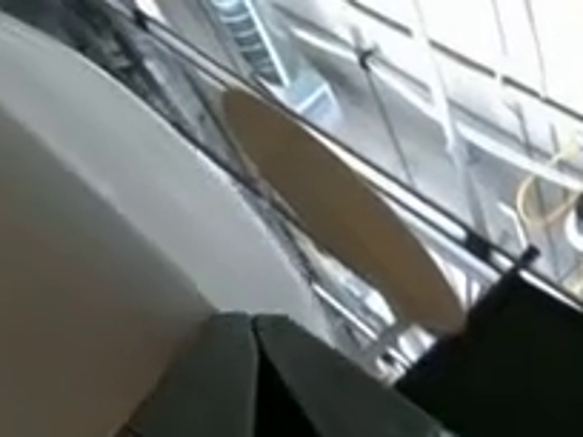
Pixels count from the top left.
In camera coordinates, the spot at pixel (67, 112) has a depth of 12.0cm.
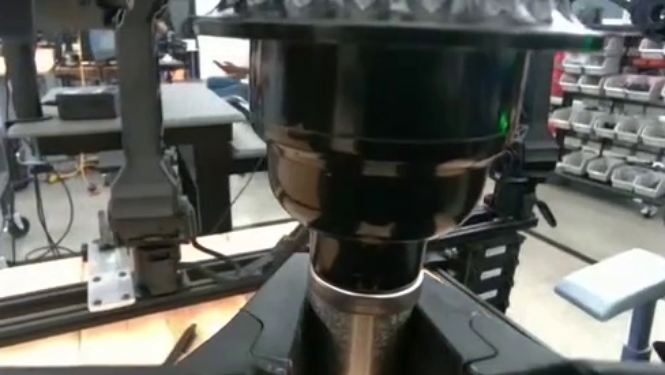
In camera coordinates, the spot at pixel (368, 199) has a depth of 6.6cm.
